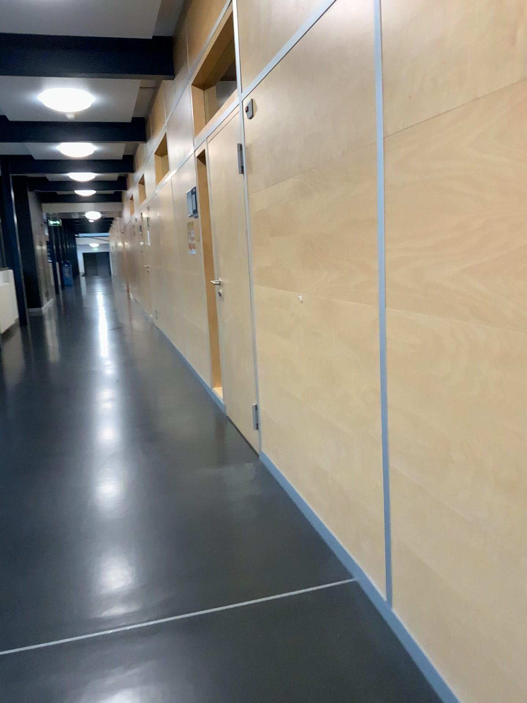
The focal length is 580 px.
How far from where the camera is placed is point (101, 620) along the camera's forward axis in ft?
6.74

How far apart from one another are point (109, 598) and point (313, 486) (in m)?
0.95

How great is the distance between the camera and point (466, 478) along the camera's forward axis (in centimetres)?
144

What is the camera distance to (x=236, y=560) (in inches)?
94.8

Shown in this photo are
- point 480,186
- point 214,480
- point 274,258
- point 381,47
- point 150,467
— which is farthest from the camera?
point 150,467

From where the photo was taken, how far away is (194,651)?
6.18ft

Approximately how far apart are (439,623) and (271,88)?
2242 mm

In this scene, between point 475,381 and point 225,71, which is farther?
point 225,71

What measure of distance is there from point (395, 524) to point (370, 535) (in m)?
0.21

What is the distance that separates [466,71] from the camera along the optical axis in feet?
4.23

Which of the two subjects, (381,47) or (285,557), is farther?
(285,557)

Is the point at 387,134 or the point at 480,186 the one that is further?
the point at 387,134

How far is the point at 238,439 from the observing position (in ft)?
12.9

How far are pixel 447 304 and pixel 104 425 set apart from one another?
3327mm

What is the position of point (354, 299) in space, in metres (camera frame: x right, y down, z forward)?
(0.32, -0.15, 2.01)

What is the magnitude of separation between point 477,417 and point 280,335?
161cm

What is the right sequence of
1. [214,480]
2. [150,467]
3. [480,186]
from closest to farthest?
1. [480,186]
2. [214,480]
3. [150,467]

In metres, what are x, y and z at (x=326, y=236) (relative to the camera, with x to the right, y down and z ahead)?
(0.24, -0.40, 2.19)

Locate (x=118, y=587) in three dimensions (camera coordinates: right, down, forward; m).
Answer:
(-0.56, 0.94, 2.25)

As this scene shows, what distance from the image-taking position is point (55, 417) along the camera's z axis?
14.9 ft

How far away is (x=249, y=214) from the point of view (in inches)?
127

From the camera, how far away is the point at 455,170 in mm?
1362

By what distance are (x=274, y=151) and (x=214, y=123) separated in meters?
1.30
